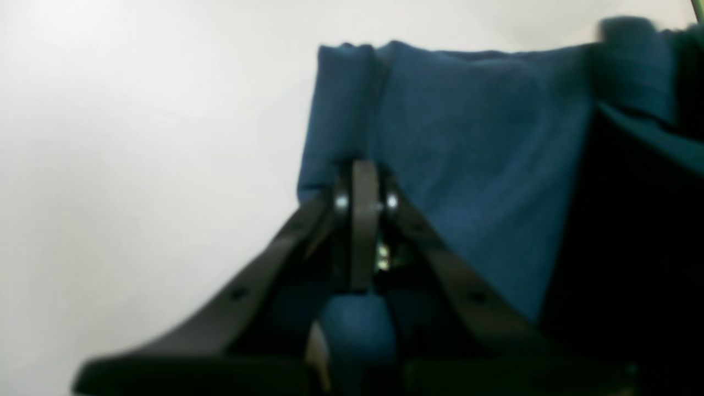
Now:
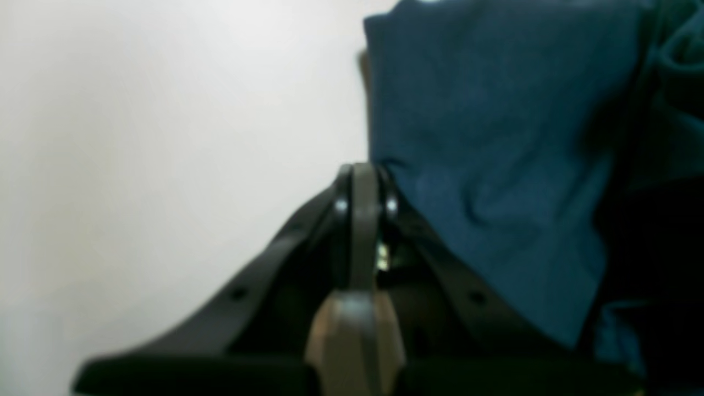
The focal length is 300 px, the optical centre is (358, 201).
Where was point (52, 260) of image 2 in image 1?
out of view
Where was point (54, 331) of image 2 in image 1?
out of view
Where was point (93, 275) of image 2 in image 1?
out of view
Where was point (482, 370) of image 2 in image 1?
on the gripper
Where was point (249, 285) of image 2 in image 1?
on the gripper
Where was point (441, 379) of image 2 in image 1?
on the gripper
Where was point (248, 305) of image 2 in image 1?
on the gripper
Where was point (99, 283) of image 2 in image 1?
out of view
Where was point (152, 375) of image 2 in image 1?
on the gripper
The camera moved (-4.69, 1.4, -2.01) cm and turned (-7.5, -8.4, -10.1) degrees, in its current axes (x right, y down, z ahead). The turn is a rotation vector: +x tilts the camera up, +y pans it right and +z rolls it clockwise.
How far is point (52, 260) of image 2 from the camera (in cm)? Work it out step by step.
In image 1: out of view, so can't triangulate
Depth by eye ≈ 9.9 cm
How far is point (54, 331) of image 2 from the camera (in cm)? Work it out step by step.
In image 1: out of view, so can't triangulate
Depth by eye ≈ 10.2 cm
